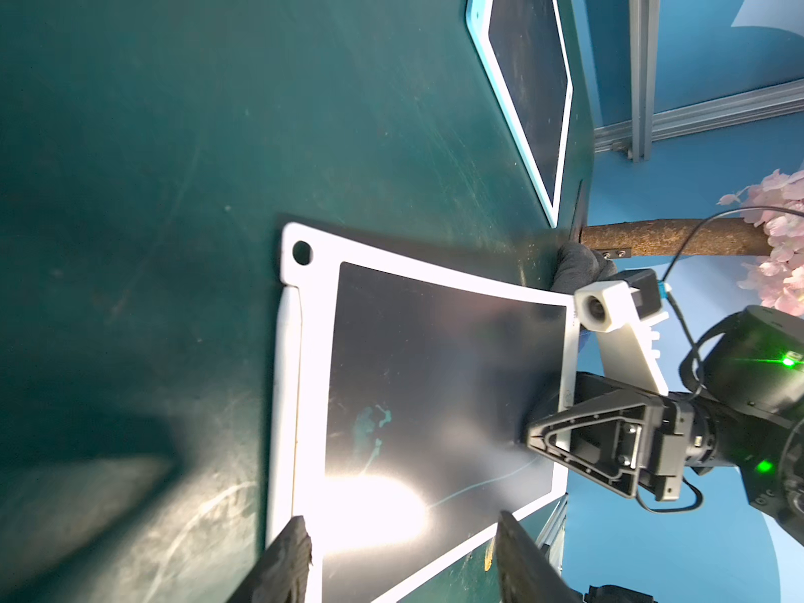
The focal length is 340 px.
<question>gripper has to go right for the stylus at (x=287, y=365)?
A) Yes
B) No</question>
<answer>B</answer>
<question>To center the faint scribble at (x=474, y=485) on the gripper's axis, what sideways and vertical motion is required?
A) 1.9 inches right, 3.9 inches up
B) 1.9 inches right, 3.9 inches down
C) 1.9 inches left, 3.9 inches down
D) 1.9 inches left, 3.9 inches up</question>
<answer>B</answer>
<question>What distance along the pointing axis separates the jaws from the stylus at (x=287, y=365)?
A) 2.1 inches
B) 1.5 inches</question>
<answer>B</answer>
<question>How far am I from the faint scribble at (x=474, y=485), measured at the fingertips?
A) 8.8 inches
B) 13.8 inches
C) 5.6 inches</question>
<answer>C</answer>
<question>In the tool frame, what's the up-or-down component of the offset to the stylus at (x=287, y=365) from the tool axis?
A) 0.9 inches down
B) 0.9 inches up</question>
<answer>B</answer>
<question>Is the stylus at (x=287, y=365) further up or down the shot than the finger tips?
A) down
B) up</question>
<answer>B</answer>
